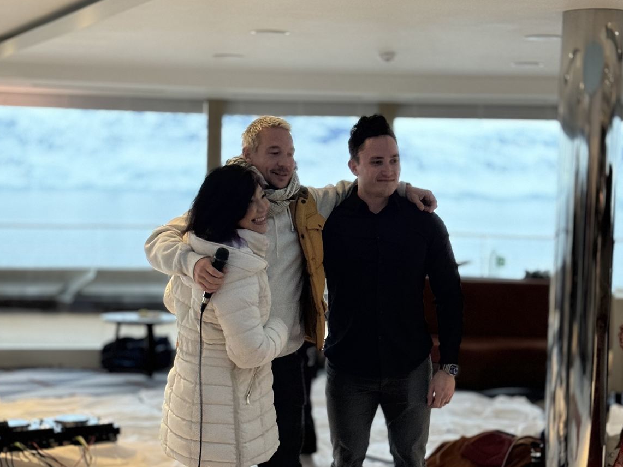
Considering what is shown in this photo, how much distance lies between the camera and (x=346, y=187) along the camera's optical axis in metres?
3.19

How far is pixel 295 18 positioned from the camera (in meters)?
4.41

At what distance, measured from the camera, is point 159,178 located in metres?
8.09

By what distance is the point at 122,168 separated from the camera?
8.07 m

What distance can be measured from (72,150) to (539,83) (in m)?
4.02

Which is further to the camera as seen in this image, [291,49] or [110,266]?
[110,266]

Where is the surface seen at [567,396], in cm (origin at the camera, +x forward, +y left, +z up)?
(376, -105, -67)

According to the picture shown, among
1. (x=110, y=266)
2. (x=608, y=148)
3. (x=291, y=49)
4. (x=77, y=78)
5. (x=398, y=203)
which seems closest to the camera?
(x=398, y=203)

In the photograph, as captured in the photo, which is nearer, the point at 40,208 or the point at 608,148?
the point at 608,148

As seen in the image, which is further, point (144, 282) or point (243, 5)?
point (144, 282)

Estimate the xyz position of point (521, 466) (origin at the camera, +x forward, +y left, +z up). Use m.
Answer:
(4.03, -0.93, -1.03)

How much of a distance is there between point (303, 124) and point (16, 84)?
2358 millimetres

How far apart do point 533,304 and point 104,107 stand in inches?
155

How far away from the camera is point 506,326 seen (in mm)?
7265

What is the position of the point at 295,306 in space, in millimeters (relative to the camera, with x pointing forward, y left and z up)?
(2893, 50, -232)

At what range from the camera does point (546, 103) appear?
763cm

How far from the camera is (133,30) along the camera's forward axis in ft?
16.2

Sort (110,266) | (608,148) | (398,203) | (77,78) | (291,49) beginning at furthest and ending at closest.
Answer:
(110,266) > (77,78) > (291,49) > (608,148) > (398,203)

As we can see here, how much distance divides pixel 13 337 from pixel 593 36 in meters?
5.98

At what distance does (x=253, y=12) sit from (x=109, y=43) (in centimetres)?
161

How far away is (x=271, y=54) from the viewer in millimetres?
5923

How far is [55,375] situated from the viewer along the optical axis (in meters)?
7.43

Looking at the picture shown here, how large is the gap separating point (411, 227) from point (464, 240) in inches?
206
